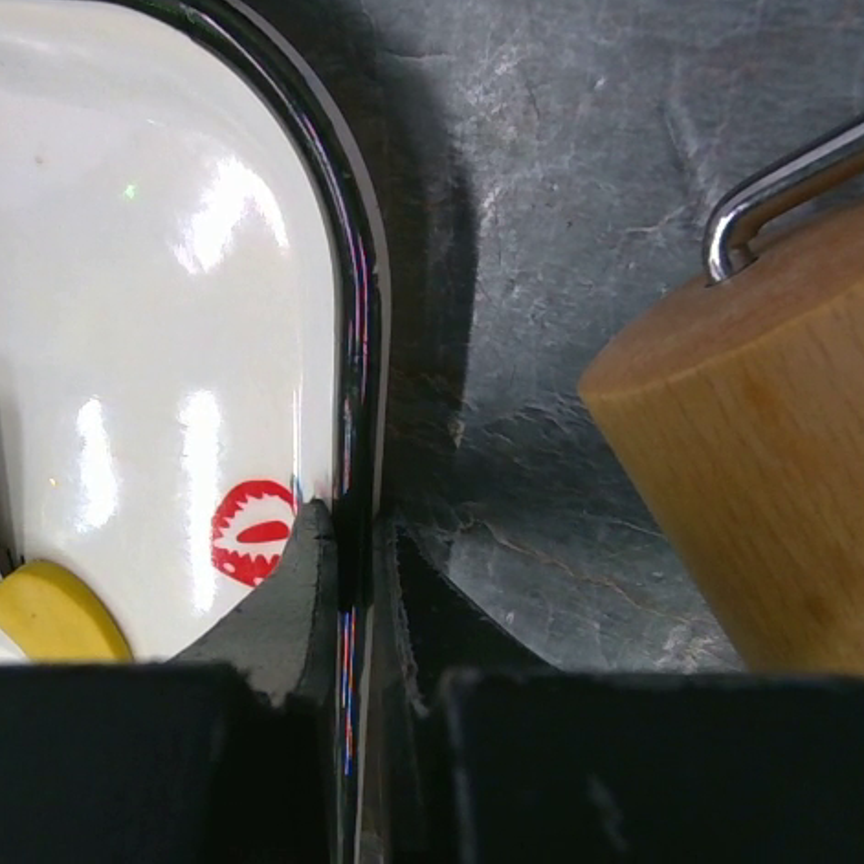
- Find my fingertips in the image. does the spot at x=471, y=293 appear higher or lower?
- The spot at x=471, y=293 is higher in the image.
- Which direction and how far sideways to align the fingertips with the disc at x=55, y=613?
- I'd say 8 centimeters left.
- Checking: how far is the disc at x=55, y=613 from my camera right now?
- I'd say 21 centimeters.
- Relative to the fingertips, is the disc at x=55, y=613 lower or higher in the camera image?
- The disc at x=55, y=613 is lower in the camera image.
